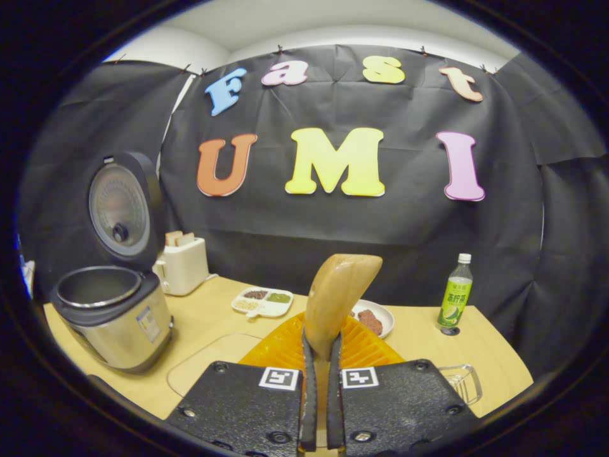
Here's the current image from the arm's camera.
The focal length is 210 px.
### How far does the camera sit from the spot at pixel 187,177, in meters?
0.791m

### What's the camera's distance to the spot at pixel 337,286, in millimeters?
97mm

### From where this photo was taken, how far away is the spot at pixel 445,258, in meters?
0.573m

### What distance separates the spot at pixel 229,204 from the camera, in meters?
0.783m

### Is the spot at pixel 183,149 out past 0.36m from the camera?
yes

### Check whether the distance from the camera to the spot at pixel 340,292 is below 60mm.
no

